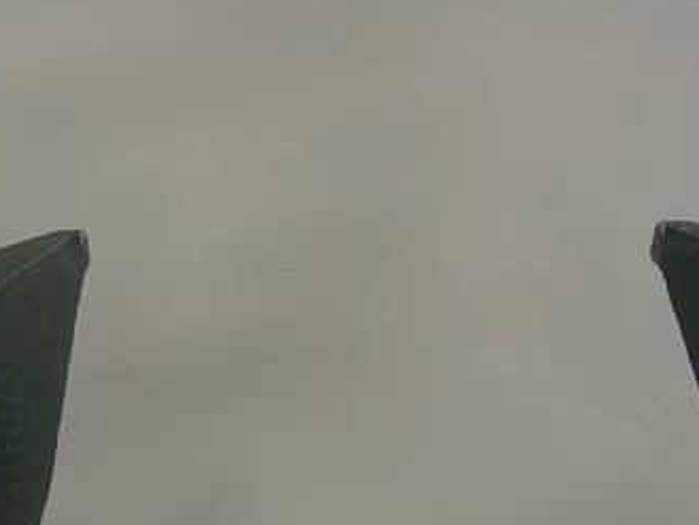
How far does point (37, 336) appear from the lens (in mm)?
82

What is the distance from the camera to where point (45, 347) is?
0.279 feet

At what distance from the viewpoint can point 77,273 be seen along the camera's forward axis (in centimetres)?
9.7

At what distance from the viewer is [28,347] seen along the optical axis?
80mm

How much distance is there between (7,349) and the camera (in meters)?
0.074
